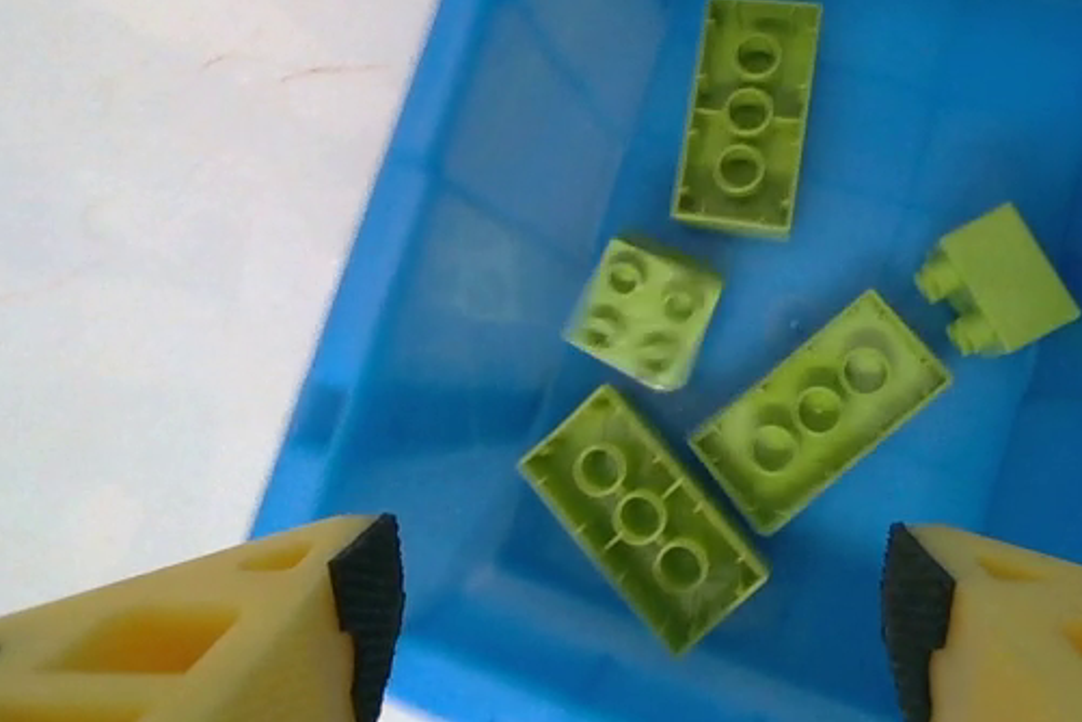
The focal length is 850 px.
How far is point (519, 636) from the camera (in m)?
0.207
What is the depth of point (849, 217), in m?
0.239
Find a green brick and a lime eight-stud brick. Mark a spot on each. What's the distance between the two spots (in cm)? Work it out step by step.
Green brick: pixel (618, 491), depth: about 22.2 cm
Lime eight-stud brick: pixel (752, 83), depth: about 23.0 cm
Offset across the image: about 11.4 cm
Depth offset = 23.0 - 22.2 = 0.8 cm
Total distance = sqrt(offset across the image^2 + depth offset^2) = sqrt(11.4^2 + 0.8^2) = 11.4 cm
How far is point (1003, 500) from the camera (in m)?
0.210
